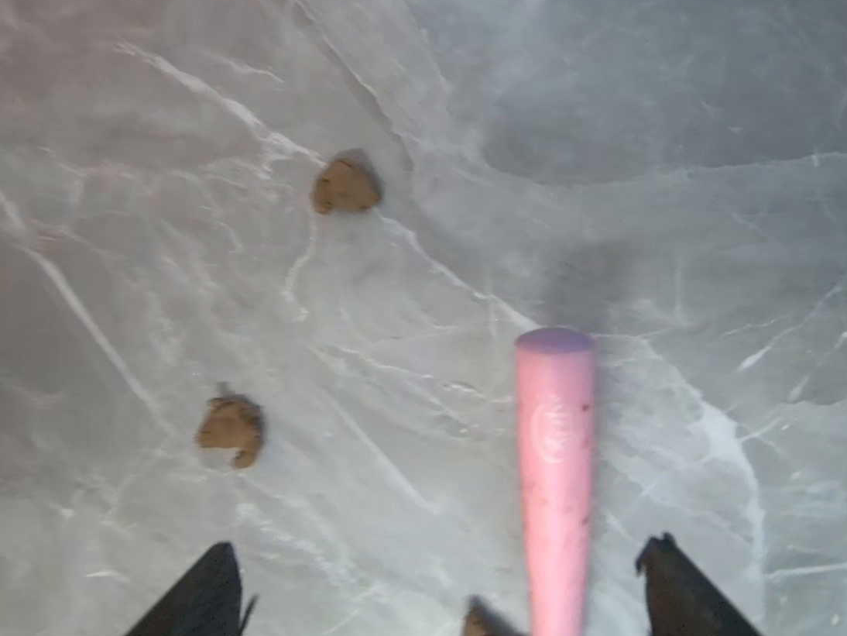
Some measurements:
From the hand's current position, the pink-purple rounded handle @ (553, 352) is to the right.
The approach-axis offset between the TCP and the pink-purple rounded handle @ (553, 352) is 0.070 meters.
